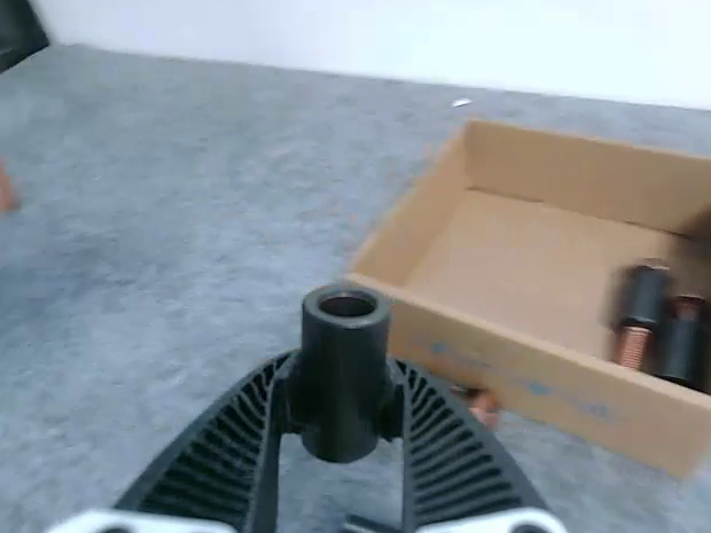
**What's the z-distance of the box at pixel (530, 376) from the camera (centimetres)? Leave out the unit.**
20.7

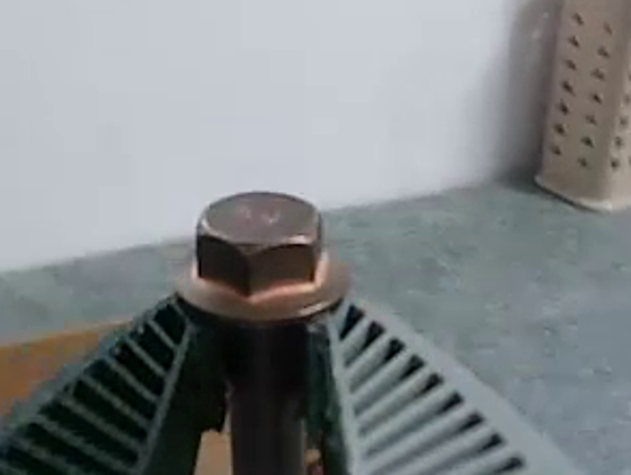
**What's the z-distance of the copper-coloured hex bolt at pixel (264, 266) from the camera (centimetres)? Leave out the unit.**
11.9

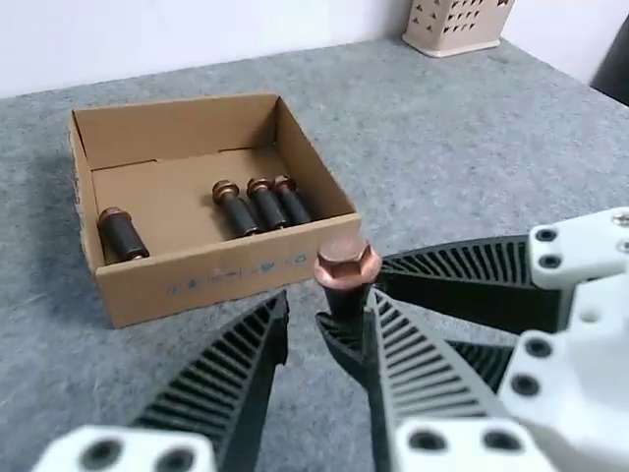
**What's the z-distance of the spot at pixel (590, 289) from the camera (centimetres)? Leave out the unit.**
10.3

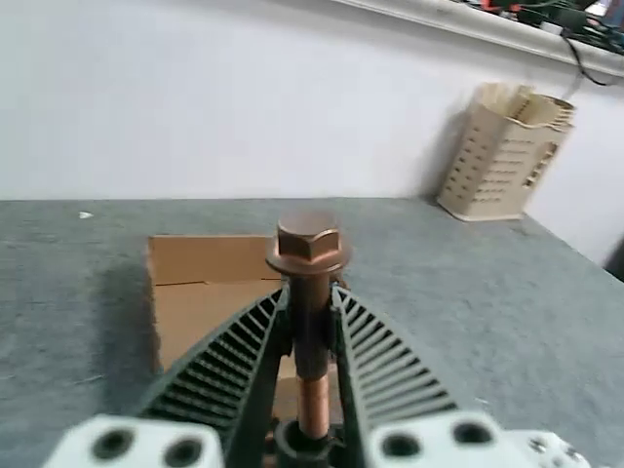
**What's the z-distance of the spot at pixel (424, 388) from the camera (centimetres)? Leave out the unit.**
8.7

